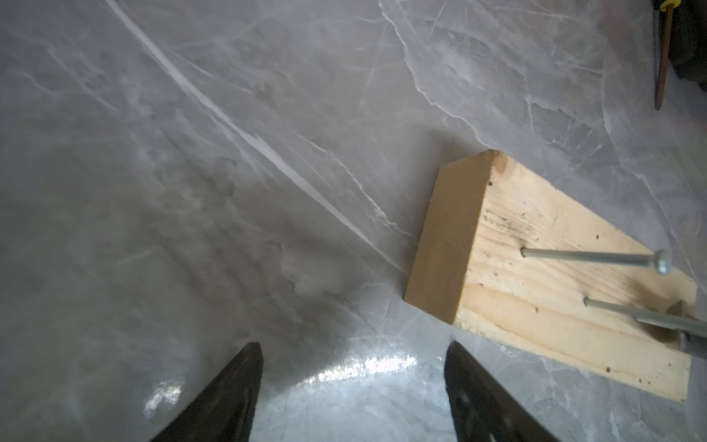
Question: distance from fingertips to the pale wooden block at [506, 297]?
Answer: Estimated at 7.4 cm.

